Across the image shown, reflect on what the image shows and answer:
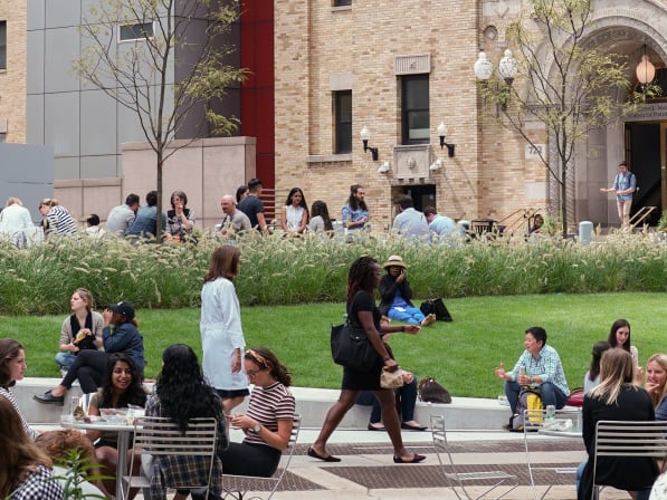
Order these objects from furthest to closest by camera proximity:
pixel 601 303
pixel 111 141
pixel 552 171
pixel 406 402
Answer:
pixel 111 141
pixel 552 171
pixel 601 303
pixel 406 402

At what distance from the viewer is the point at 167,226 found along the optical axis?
24401 millimetres

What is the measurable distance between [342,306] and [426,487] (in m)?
10.6

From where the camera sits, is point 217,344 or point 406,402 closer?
point 217,344

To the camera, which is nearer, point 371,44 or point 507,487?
point 507,487

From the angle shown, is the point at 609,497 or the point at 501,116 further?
the point at 501,116

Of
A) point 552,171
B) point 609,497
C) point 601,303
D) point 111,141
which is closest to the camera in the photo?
point 609,497

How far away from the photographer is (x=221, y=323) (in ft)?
42.2

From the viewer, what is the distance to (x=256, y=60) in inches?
1579

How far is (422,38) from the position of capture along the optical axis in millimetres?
35843

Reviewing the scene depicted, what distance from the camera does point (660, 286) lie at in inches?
998

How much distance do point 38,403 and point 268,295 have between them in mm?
6806

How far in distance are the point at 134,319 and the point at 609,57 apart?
62.9 ft

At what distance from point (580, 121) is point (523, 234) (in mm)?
3198

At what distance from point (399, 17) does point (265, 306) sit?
15.5 meters

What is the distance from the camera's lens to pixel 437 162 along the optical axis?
35.3m

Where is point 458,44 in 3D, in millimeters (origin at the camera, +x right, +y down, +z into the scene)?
(2824, -4667, 35235)

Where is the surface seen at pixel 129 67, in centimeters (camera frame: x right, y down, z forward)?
(-498, -448, 3890)

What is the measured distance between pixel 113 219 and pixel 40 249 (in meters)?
3.05

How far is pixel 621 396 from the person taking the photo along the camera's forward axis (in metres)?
9.92

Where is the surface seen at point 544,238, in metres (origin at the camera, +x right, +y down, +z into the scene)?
(3.49, -0.19, 25.66)

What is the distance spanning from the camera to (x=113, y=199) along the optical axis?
40.3 m

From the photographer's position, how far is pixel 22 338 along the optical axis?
746 inches
